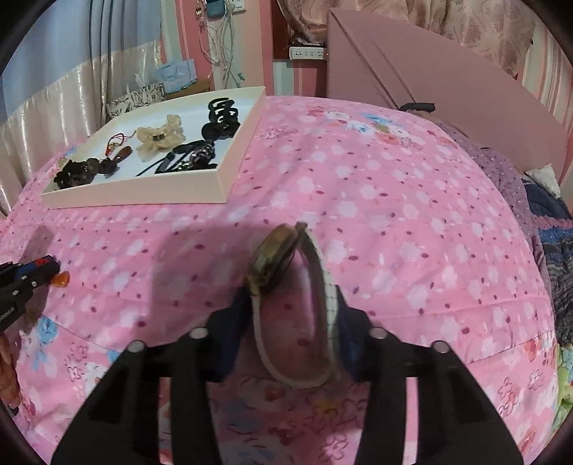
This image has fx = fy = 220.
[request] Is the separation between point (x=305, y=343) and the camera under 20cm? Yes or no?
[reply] yes
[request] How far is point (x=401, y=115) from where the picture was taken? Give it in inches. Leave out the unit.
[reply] 12.0
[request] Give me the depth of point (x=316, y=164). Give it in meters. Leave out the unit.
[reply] 0.187
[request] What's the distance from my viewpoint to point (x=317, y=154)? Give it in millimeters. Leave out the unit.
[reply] 196
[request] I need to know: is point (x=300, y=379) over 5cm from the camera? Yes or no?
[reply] yes
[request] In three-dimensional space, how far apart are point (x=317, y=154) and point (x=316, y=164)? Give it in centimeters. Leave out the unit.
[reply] 1.7
